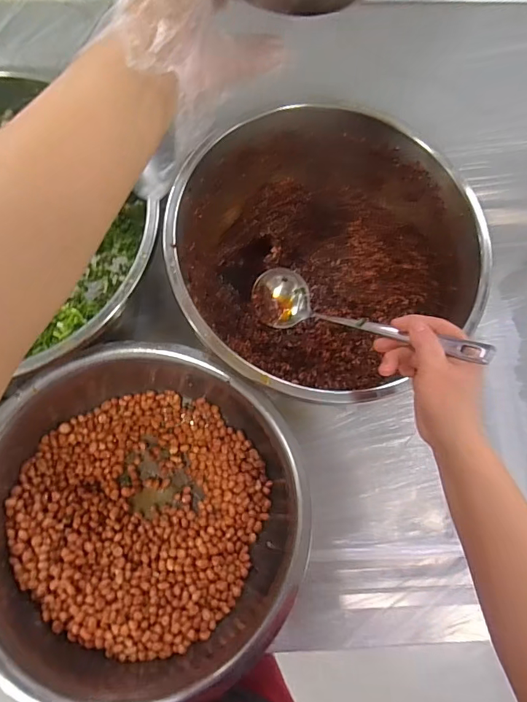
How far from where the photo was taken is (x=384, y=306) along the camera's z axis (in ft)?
1.80

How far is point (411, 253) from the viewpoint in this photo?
566 millimetres

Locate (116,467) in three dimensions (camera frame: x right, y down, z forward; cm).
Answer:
(-18.3, 14.5, 54.2)

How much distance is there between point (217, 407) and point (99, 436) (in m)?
0.15

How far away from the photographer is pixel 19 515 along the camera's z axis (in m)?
0.48

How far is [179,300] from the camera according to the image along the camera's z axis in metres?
0.44

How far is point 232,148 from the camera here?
513 millimetres

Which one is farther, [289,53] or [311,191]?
[311,191]

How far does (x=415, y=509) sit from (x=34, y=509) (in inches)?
17.93

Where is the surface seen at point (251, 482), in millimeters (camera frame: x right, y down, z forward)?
(-14, 156, 516)

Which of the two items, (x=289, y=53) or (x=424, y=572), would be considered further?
(x=424, y=572)

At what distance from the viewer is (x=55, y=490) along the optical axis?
1.662ft

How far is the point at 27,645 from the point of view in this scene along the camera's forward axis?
45.0 cm

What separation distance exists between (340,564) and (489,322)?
1.283ft

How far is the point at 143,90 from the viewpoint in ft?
0.77

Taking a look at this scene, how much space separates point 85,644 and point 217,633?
0.14 metres

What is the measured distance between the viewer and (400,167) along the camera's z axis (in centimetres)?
54.9

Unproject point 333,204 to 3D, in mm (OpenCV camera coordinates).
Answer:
(98, -206, 613)

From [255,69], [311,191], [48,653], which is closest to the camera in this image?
[255,69]

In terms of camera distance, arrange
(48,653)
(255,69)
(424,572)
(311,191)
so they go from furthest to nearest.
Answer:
(311,191), (424,572), (48,653), (255,69)

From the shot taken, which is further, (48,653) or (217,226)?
(217,226)

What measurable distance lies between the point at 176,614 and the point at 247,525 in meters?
0.12

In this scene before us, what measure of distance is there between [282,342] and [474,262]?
241 millimetres
